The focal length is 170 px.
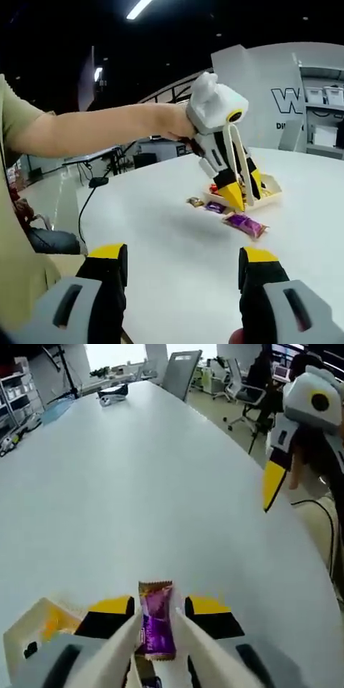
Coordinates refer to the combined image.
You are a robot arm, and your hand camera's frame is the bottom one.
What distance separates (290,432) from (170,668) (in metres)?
0.285

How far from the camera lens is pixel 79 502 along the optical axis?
264mm

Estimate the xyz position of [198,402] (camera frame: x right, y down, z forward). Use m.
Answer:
(0.553, -2.157, 2.717)

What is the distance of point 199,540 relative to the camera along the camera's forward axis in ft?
0.693

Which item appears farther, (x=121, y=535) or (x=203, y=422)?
(x=203, y=422)

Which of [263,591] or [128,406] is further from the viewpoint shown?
[128,406]

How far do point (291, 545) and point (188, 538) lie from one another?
15.3 cm

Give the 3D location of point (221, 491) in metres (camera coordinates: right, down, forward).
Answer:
(0.078, -0.040, 0.261)

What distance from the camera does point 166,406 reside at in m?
0.545

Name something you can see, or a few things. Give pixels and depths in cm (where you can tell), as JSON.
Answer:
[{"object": "purple-wrapped candy bar", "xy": [156, 626], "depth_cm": 13.8}, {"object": "cream container", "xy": [29, 632]}]

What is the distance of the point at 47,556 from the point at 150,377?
173.67 inches

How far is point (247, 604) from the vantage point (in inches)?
6.22

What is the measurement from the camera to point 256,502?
9.62 inches

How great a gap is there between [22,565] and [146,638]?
0.232m

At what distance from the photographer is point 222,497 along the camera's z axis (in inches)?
9.92

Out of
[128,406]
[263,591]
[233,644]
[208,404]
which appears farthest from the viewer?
[208,404]

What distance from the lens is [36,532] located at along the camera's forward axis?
23.1cm

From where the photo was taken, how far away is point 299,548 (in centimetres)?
19.2
